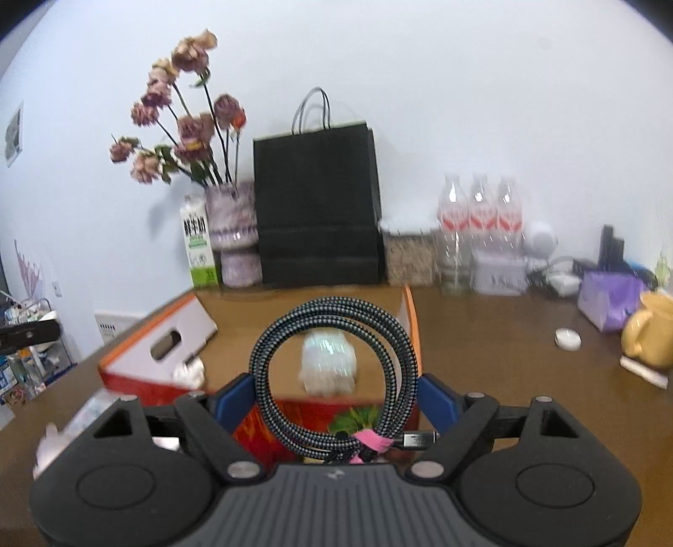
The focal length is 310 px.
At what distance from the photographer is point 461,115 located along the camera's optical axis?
56.2 centimetres

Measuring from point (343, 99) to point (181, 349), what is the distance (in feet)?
2.034

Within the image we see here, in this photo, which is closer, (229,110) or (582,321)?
(582,321)

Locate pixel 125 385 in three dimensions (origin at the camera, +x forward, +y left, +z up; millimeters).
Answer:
(265, 221, -85)

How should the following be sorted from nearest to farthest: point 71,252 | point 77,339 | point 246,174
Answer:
1. point 246,174
2. point 71,252
3. point 77,339

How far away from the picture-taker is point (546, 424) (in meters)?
0.074

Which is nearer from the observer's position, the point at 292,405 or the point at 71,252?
the point at 292,405

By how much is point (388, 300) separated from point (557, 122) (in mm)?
607

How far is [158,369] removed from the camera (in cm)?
35.7

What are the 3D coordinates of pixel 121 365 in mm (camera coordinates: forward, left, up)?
(304, 257, -74)

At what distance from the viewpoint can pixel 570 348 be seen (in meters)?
0.350

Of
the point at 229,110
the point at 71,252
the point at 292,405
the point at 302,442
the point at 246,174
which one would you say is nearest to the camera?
the point at 302,442

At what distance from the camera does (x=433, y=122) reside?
23.10 inches

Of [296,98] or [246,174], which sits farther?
[246,174]

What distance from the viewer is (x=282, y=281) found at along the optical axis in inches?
27.17

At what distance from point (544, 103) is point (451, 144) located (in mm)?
268

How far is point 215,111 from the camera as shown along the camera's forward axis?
1.654 ft

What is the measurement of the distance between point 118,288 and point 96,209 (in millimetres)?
332

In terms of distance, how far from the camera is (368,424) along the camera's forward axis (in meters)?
0.225

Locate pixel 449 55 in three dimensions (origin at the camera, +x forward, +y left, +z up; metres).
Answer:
(0.505, -0.254, 0.560)

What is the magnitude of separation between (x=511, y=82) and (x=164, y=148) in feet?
2.708

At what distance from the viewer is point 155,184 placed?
811 mm

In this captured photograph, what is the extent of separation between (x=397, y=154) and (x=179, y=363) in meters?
0.601
